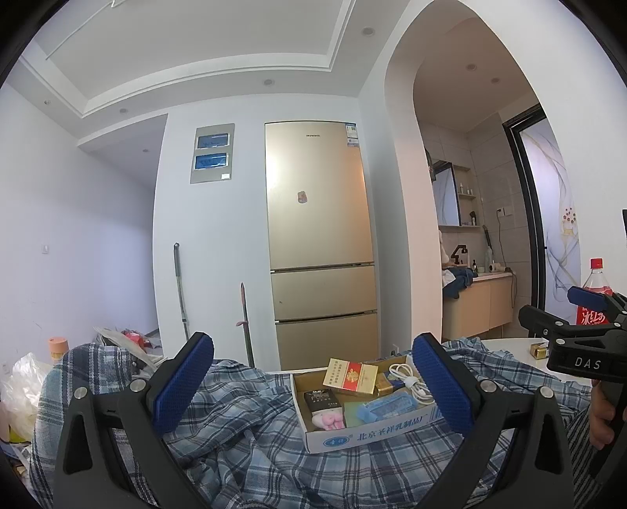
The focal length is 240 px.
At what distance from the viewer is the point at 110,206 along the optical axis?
226.5 cm

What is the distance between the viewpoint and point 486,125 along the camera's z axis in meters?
1.629

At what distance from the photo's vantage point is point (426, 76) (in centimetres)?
126.9

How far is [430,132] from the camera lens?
6.188 ft

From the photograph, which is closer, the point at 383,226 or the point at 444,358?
the point at 444,358

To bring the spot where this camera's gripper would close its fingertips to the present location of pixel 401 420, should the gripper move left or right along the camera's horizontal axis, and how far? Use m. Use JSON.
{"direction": "right", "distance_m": 0.114}

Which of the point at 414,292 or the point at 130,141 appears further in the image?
the point at 130,141

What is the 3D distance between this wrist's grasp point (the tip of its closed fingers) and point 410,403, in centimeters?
25.5

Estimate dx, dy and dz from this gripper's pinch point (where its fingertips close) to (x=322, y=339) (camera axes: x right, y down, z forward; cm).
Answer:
(4.6, 34.7, 104.7)

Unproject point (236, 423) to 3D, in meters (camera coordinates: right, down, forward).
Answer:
(-0.106, 0.219, 0.265)

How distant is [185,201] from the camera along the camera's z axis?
1590 mm

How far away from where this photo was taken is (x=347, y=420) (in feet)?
0.958

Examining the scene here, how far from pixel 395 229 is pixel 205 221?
132.0cm

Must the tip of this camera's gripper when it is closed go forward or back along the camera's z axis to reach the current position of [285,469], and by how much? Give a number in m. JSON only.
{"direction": "forward", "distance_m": 0.066}

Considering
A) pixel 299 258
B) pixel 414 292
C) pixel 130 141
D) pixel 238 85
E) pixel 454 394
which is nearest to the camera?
pixel 454 394

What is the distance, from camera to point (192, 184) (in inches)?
62.89

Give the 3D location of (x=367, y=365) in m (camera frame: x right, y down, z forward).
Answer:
(0.097, 0.181, 0.397)

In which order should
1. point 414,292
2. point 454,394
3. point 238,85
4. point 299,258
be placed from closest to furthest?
point 454,394 < point 299,258 < point 414,292 < point 238,85

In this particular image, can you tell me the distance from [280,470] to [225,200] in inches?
67.24

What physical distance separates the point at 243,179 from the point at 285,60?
3.453 ft

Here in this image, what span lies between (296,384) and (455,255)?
185.7cm

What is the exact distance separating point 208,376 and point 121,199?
343.3 cm

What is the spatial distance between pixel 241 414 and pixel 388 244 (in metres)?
1.485

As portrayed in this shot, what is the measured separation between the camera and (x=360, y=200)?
1.226m

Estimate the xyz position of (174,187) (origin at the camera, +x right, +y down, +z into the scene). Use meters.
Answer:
(-1.078, -0.596, 1.575)

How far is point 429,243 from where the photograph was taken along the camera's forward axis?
135.8cm
